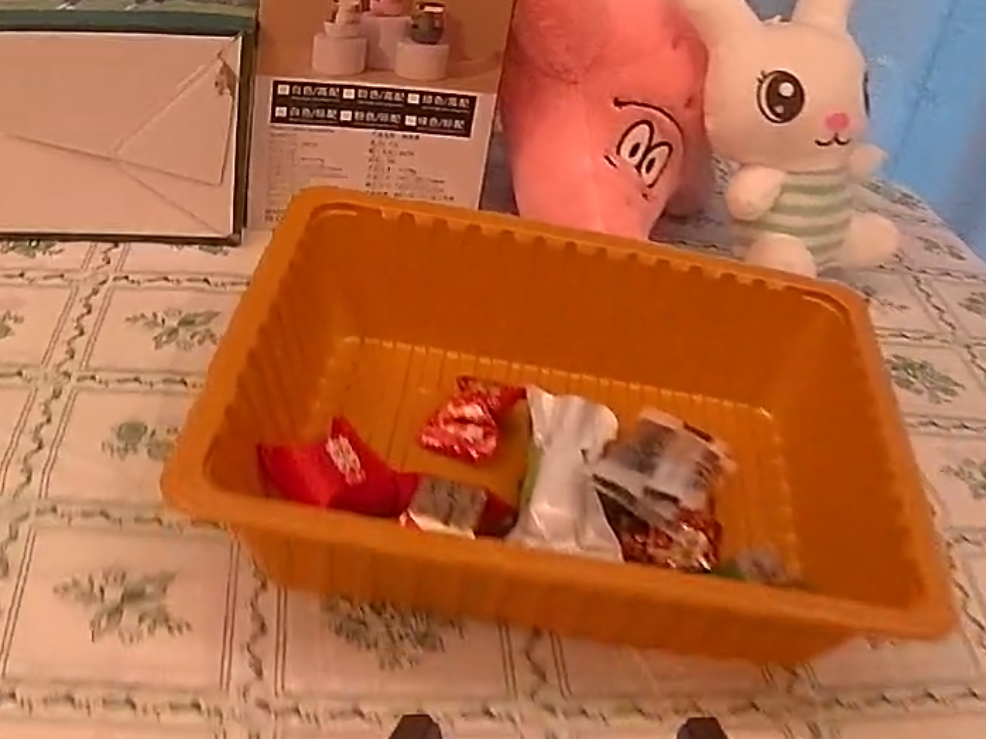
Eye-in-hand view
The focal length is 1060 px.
[request] which way would the white rabbit plush @ <798, 113> have to go, left or right, to be in the middle of the frame horizontally?
[reply] Left.
[request] In the picture, is the white packet @ <562, 493> further left or further right than the long white box @ <10, 119>?
[reply] Right.
[request] In the image, should the dark nut packet @ <663, 464> move up or down to reach the long white box @ <10, 119>?
[reply] Up.
[request] The long white box @ <10, 119> stays where it is. Does the orange plastic tray @ <562, 267> need to be moved left or right to reach it?
[reply] Left.
[request] In image coordinates, must the upright carton @ <390, 37> move up or down to reach the dark nut packet @ <663, 464>?
[reply] Down.
[request] As seen in the frame, should the upright carton @ <390, 37> be carried up or down to reach the white packet @ <562, 493>?
[reply] Down.
[request] Starting from the white packet @ <562, 493>, which way in the image do you go to reach the white rabbit plush @ <798, 113>: up or down?
[reply] Up.
[request] State whether the upright carton @ <390, 37> lies to the right or left of the white packet @ <562, 493> as seen in the image.
[reply] Left.
